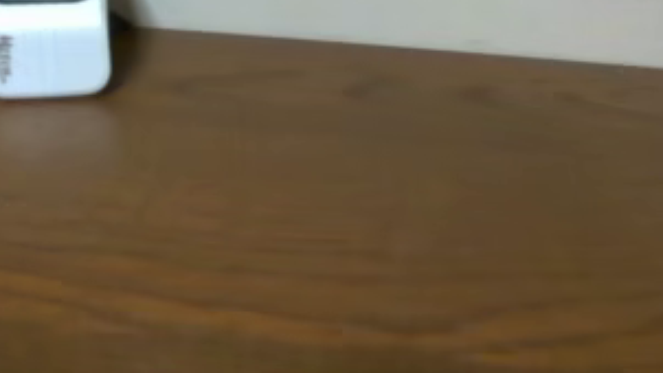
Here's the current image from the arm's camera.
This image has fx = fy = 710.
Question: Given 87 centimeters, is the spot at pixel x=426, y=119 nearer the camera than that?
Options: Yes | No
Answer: Yes

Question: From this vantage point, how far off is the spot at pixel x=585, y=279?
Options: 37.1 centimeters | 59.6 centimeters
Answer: 37.1 centimeters

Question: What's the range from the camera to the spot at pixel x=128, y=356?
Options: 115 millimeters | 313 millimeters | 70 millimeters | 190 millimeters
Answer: 313 millimeters

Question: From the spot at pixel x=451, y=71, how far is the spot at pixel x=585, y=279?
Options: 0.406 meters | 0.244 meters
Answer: 0.244 meters

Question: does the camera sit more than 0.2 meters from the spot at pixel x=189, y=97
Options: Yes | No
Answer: Yes

